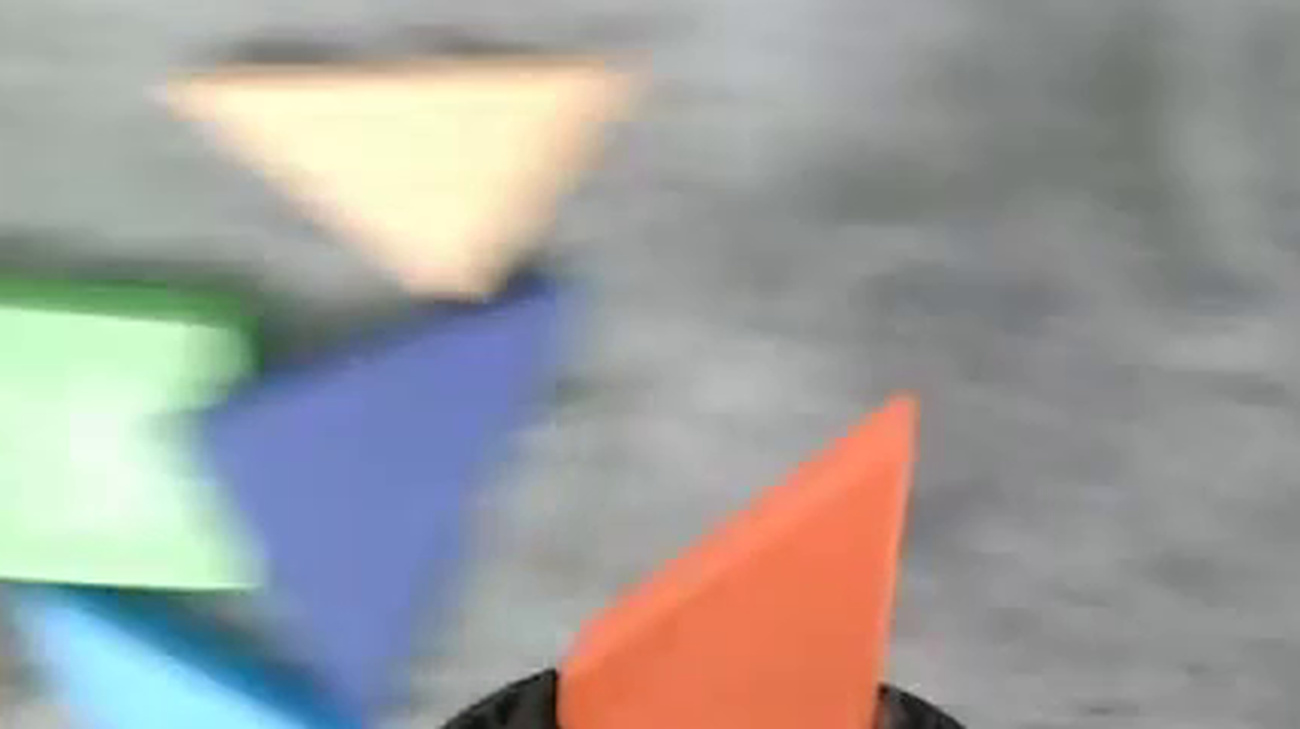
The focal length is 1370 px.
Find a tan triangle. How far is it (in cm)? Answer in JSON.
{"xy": [435, 162], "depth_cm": 14.8}
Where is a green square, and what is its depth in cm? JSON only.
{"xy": [59, 390], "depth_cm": 15.7}
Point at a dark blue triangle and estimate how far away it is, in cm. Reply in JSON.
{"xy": [356, 457], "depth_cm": 15.7}
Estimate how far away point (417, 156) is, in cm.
14.8
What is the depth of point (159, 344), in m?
0.16
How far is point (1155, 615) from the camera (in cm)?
17.4
